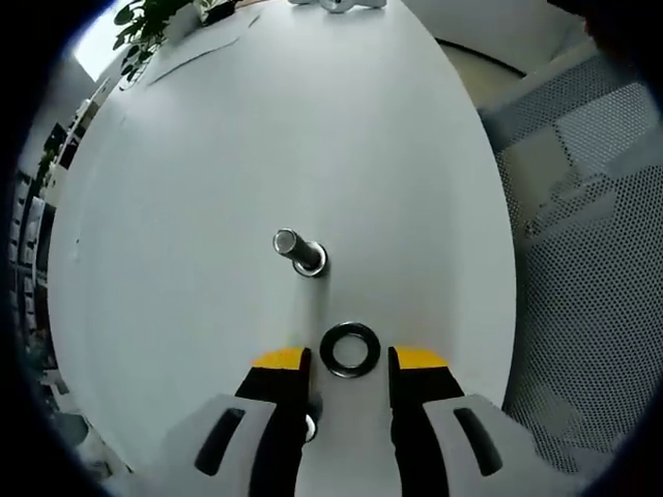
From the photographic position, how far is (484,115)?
0.157 meters

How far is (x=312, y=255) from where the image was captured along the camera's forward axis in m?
0.109

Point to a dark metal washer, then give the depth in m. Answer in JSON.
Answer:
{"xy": [349, 349], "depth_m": 0.125}

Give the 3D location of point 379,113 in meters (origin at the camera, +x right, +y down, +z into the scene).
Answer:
(0.029, -0.116, 0.155)

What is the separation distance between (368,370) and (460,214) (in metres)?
0.121

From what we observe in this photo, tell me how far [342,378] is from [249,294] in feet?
0.266

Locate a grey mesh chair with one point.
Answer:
[580,311]

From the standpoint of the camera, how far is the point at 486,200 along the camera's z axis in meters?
0.141

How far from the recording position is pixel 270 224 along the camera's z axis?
0.459 feet

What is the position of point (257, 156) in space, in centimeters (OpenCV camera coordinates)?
(-6.9, -7.4, 15.0)

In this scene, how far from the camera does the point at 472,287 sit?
130 mm

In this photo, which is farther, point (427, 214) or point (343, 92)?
point (343, 92)

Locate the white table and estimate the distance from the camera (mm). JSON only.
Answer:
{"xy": [259, 135], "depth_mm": 154}

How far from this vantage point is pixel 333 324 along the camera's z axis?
128mm

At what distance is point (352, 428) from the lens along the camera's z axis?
0.115m

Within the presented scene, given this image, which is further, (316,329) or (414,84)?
(414,84)

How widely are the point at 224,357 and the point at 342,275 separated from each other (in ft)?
0.340

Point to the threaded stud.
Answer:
(300, 254)

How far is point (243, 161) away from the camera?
0.150m

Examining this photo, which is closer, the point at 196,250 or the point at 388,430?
the point at 388,430

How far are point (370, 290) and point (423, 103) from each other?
17.2 cm
